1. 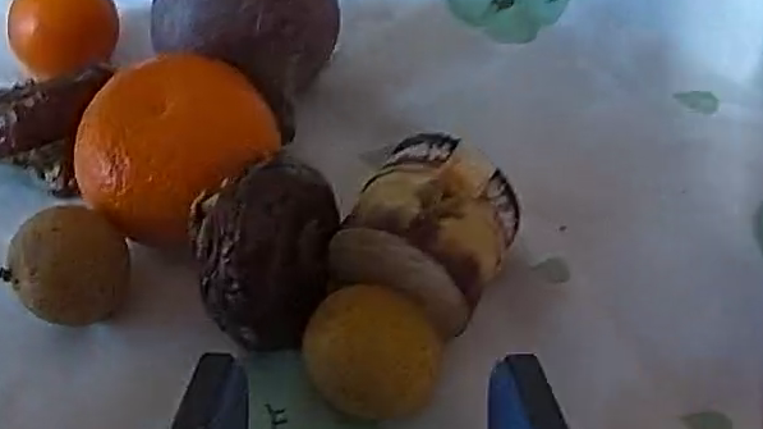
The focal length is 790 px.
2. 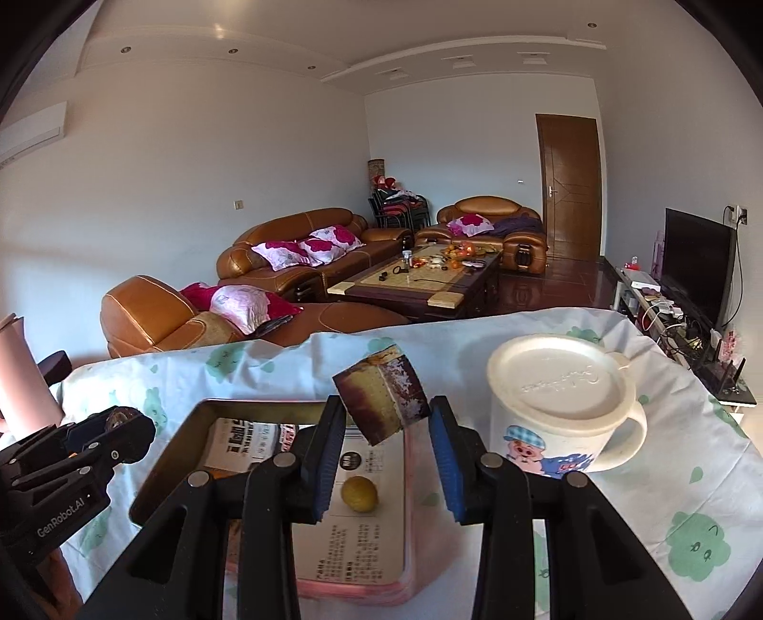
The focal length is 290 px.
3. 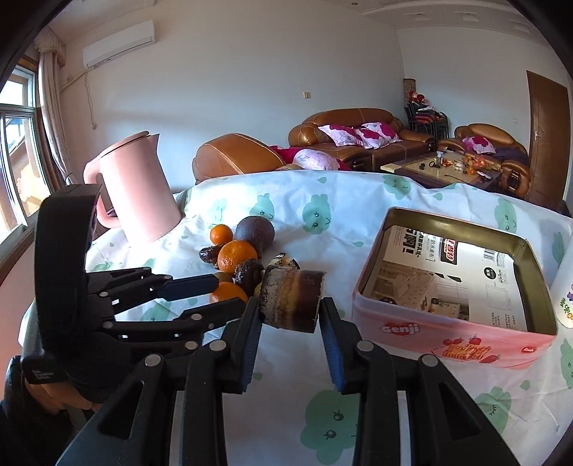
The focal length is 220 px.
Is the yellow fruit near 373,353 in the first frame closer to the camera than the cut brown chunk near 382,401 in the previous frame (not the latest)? no
